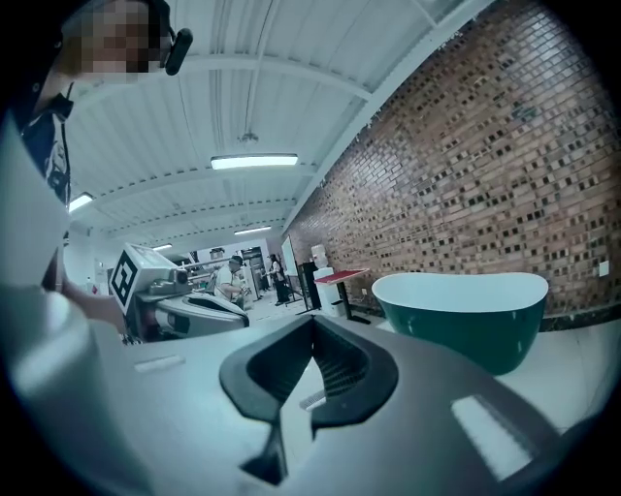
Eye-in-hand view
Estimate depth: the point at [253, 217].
4.53 metres
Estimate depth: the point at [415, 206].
1.22 metres
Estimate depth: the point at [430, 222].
1.13 metres
